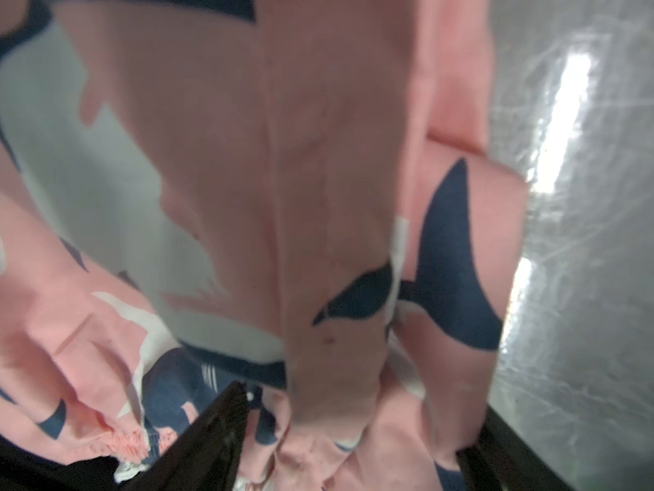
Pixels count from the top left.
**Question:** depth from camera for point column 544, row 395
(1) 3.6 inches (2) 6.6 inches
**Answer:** 1

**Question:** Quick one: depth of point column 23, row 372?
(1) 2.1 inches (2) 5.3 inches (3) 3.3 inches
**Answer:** 2

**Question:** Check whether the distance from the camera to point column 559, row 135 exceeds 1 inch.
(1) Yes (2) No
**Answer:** 1

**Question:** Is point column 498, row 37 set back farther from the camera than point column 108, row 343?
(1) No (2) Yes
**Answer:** 1

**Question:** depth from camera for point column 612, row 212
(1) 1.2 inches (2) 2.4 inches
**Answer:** 2

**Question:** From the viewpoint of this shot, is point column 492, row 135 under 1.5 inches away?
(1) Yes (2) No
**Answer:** 2

